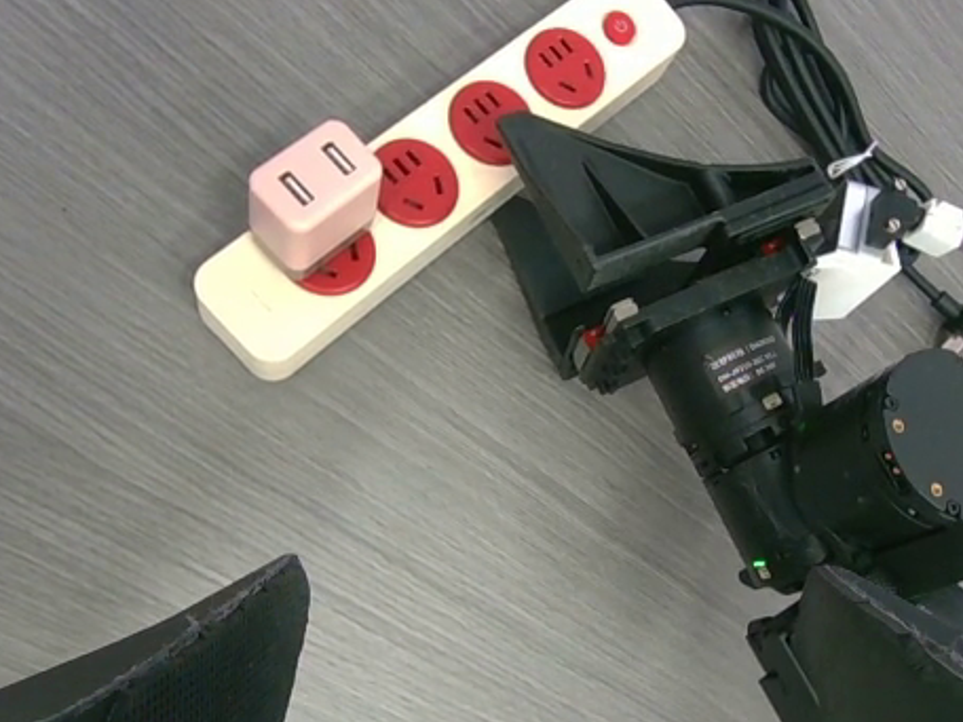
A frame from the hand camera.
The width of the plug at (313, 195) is 0.050 meters.
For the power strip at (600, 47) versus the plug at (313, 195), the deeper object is the power strip.
